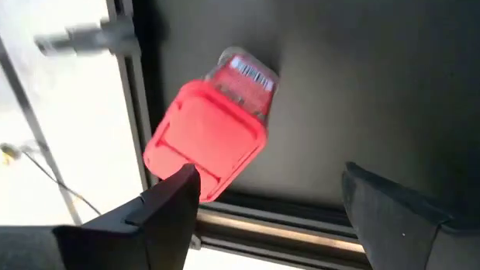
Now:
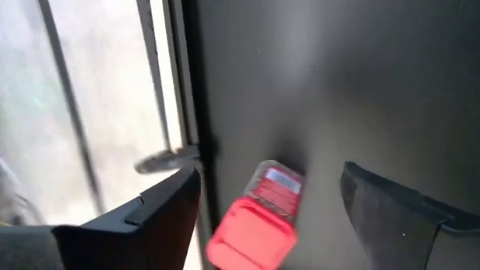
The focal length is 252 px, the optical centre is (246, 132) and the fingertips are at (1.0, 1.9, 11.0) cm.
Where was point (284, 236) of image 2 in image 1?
[251, 135]
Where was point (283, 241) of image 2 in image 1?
[249, 142]
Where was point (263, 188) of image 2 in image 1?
[227, 76]
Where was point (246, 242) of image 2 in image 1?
[199, 144]
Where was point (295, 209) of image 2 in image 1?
[267, 108]
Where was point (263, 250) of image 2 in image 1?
[220, 155]
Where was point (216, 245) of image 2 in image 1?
[156, 149]
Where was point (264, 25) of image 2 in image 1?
out of view
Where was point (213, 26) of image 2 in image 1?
out of view
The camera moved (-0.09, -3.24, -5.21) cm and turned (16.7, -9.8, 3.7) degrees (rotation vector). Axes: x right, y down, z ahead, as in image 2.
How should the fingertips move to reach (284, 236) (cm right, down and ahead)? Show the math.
Match in image 1: (251, 135)
Lens distortion: small
Without the rotation = (251, 135) rotated by (-16.7, 9.8, -3.7) degrees = (299, 210)
Parallax in y = 210 - 236 = -26 px
Pixels from centre = 210 - 132 = 78 px
Depth = (focal length * move down - pixels from centre * move ahead) / parallax = (252 * (-3.24) - 78 * (-5.21)) / (-26) = (-816.48 - (-406.38)) / (-26) = -410.1 / (-26) = 15.8 cm
Right of the camera = (x - centre x) * depth / focal length = (284 - 246) * 15.8 / 252 = 2.4 cm
Down from the camera = (y - centre y) * depth / focal length = (236 - 132) * 15.8 / 252 = 6.5 cm
From the fingertips = (right, down, depth) - fingertips = (2.4, 6.5, 15.8) - (1.0, 1.9, 11.0) = (1.4, 4.6, 4.8) cm
If I closed now, would that point be between the fingertips? no
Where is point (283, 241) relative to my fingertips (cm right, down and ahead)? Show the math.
Match in image 1: (249, 142)
Lens distortion: small
Without the rotation = (249, 142) rotated by (-16.7, 9.8, -3.7) degrees = (298, 218)
Parallax in y = 218 - 241 = -23 px
Pixels from centre = 218 - 132 = 86 px
Depth = (focal length * move down - pixels from centre * move ahead) / parallax = (252 * (-3.24) - 86 * (-5.21)) / (-23) = (-816.48 - (-448.06)) / (-23) = -368.42 / (-23) = 16.0 cm
Right of the camera = (x - centre x) * depth / focal length = (283 - 246) * 16.0 / 252 = 2.3 cm
Down from the camera = (y - centre y) * depth / focal length = (241 - 132) * 16.0 / 252 = 6.9 cm
From the fingertips = (right, down, depth) - fingertips = (2.3, 6.9, 16.0) - (1.0, 1.9, 11.0) = (1.3, 5.0, 5.0) cm
If I closed now, would that point be between the fingertips? no
